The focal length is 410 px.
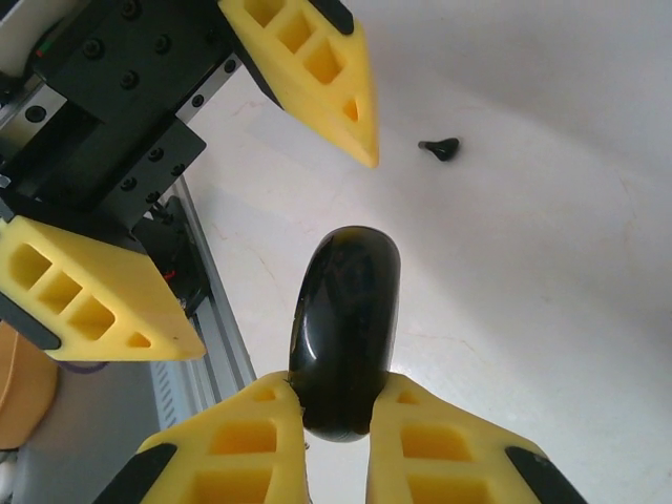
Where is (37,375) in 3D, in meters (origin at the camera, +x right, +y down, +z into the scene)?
(-0.435, 0.184, 0.599)

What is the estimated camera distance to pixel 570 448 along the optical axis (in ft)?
0.56

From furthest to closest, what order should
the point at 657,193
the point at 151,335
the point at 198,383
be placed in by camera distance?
the point at 198,383 → the point at 657,193 → the point at 151,335

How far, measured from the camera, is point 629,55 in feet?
0.69

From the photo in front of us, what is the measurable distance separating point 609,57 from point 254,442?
0.841 ft

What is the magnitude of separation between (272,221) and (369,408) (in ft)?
1.02

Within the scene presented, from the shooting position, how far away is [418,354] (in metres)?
0.23

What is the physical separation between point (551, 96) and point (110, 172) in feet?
0.75

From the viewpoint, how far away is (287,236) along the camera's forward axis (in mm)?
358

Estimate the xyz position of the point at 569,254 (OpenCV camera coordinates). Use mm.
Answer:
(115, 2, 198)

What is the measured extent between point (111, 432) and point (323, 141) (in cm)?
39.7

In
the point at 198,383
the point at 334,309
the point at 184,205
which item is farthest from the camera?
the point at 184,205

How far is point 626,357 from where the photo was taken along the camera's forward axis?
169 mm

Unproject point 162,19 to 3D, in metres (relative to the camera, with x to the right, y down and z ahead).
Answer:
(-0.055, -0.075, 0.132)

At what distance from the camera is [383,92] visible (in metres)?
0.34

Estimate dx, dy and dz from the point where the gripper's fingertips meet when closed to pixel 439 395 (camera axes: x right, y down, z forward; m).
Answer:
(0.055, 0.043, 0.124)

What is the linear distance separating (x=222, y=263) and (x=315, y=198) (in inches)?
5.24

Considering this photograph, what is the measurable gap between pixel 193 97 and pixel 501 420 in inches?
7.70

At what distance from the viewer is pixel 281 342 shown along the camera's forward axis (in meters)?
0.32

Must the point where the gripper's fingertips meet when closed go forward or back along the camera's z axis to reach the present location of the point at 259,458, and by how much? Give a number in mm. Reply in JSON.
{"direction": "back", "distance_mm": 34}

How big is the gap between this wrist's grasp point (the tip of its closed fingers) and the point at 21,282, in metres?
0.09

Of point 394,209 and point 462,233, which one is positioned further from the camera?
point 394,209

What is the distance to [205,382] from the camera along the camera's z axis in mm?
370

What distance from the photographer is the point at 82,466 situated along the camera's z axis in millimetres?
480

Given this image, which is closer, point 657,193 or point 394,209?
point 657,193

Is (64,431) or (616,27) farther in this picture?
(64,431)

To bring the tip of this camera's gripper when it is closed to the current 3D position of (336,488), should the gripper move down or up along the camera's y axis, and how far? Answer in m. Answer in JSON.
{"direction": "down", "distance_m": 0.106}
